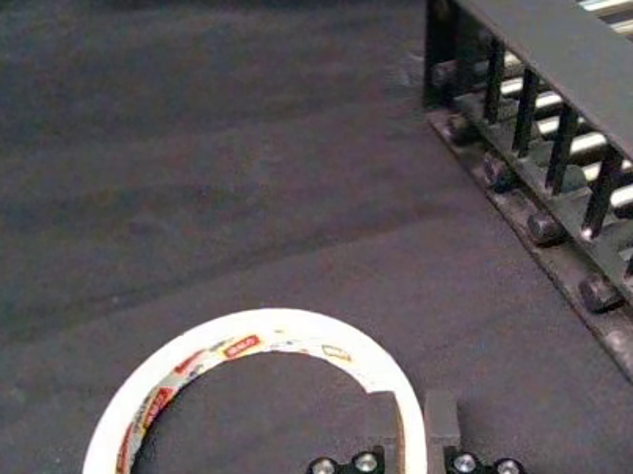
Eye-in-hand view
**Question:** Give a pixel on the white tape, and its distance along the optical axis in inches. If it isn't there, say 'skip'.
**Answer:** 220,416, 7.6 inches

